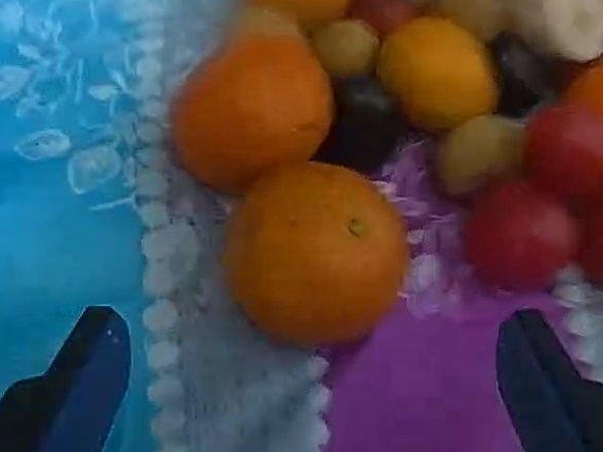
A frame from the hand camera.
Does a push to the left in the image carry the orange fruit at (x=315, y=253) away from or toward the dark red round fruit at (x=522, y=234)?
away from

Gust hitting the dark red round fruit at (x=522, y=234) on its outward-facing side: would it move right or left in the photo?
left

